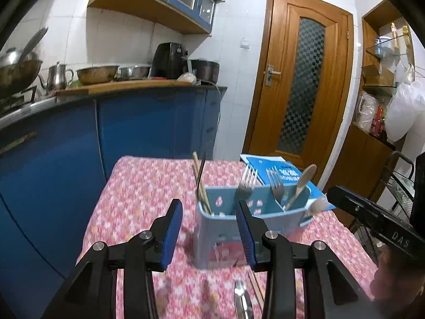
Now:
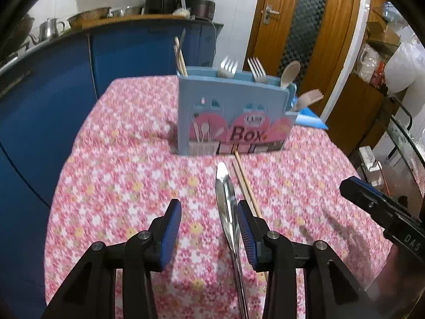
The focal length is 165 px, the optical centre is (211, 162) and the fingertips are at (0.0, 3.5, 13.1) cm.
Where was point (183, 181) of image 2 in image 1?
[204, 297]
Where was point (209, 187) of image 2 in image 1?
[229, 301]
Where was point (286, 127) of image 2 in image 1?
[299, 233]
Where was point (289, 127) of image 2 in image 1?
[302, 232]
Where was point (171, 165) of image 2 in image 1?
[191, 280]
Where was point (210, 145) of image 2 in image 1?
[228, 262]
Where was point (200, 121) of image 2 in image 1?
[221, 248]
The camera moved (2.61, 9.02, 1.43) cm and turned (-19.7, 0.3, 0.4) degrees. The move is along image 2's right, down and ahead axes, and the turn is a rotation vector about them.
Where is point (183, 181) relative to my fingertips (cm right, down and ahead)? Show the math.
In image 1: (204, 297)
Lens distortion: too large to triangulate
Depth by eye ≈ 20.4 cm
Right of the camera = (x - centre x) × depth / focal length = (183 - 211) × 20.4 / 165 = -3.5 cm
Down from the camera = (y - centre y) × depth / focal length = (181 - 162) × 20.4 / 165 = 2.3 cm
Offset = (right, down, depth) - fingertips = (-3.5, 2.3, 20.4) - (0.0, 3.5, 13.1) = (-3.5, -1.2, 7.3) cm
If I closed now, would that point be between the fingertips? no
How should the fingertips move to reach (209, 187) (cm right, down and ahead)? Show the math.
In image 1: (229, 301)
Lens distortion: too large to triangulate
Depth by eye ≈ 20.3 cm
Right of the camera = (x - centre x) × depth / focal length = (209 - 211) × 20.3 / 165 = -0.2 cm
Down from the camera = (y - centre y) × depth / focal length = (187 - 162) × 20.3 / 165 = 3.1 cm
Offset = (right, down, depth) - fingertips = (-0.2, 3.1, 20.3) - (0.0, 3.5, 13.1) = (-0.2, -0.4, 7.2) cm
If I closed now, would that point be between the fingertips? no
